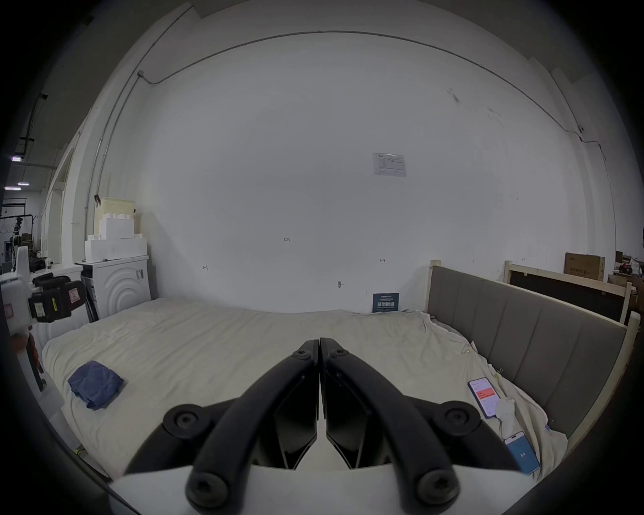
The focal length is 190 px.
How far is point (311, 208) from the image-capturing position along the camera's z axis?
1170mm

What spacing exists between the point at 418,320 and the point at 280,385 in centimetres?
107.2

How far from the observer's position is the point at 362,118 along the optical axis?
109.1 centimetres

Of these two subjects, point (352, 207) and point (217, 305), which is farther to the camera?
point (217, 305)

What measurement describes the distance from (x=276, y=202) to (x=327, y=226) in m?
0.37

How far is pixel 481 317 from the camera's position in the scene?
0.55m

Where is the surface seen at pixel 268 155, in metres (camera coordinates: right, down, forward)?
(-0.372, -0.704, 1.153)

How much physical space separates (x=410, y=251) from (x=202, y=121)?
1969 millimetres

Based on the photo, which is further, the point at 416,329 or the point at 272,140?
the point at 272,140

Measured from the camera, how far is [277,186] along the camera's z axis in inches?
46.01

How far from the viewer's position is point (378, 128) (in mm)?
1092

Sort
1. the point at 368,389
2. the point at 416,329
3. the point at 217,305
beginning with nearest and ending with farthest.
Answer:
the point at 368,389 → the point at 416,329 → the point at 217,305

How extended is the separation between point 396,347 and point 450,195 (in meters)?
1.08

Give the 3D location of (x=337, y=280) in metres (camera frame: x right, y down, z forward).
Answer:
(0.094, 0.143, 1.198)

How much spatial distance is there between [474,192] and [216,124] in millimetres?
2107

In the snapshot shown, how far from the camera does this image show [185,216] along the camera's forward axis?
122.6 centimetres

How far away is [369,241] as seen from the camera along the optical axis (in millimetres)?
1167

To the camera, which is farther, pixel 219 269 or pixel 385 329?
pixel 219 269

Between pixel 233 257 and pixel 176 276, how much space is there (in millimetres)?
612

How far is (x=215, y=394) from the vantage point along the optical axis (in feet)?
1.35

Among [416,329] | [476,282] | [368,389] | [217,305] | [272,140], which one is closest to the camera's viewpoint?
[368,389]

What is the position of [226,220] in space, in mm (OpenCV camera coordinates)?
(-666, -261, 1209)

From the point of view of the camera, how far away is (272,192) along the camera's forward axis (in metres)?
1.18
